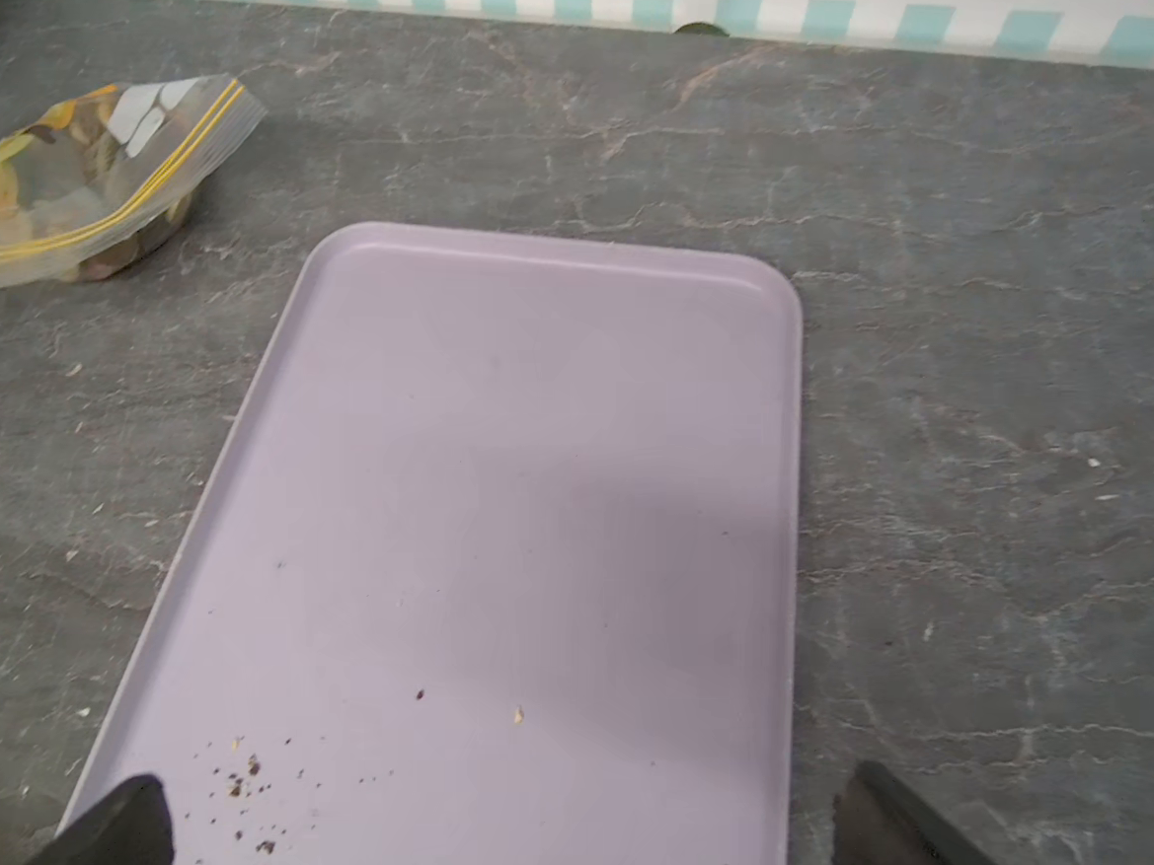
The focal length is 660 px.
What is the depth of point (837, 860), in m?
0.10
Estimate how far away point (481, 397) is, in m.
0.34
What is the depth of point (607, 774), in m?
0.26
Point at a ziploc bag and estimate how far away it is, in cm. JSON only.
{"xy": [77, 194], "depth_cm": 35.2}
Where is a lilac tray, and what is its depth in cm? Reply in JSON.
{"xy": [465, 651], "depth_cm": 28.6}
